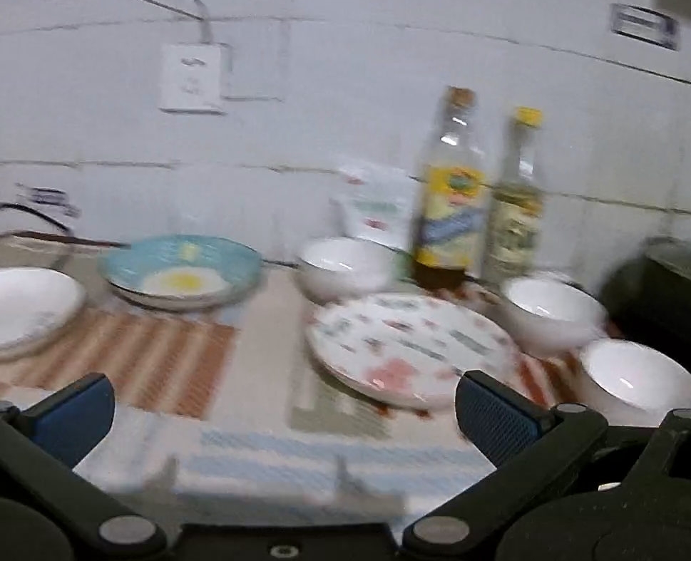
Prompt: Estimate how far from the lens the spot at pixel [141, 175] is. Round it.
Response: approx. 0.71 m

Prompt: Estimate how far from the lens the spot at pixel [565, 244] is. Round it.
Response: approx. 0.75 m

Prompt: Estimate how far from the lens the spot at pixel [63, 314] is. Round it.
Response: approx. 0.52 m

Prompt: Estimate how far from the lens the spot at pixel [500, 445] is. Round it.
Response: approx. 0.11 m

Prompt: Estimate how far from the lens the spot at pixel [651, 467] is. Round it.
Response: approx. 0.07 m

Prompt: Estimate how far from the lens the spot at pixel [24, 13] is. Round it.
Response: approx. 0.61 m

